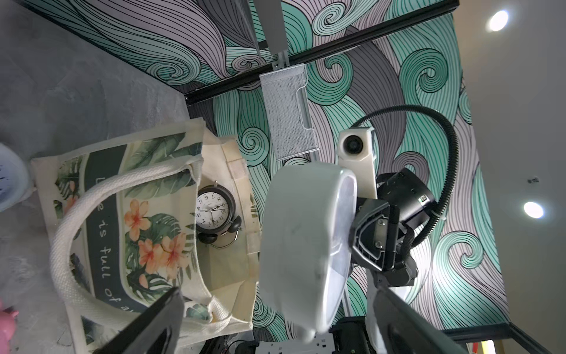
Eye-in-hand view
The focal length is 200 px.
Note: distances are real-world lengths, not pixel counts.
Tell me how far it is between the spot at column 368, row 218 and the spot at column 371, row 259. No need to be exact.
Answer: 4 cm
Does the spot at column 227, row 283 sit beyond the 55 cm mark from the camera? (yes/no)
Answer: No
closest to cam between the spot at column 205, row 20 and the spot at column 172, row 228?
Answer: The spot at column 172, row 228
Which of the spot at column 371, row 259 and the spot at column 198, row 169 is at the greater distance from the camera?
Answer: The spot at column 198, row 169
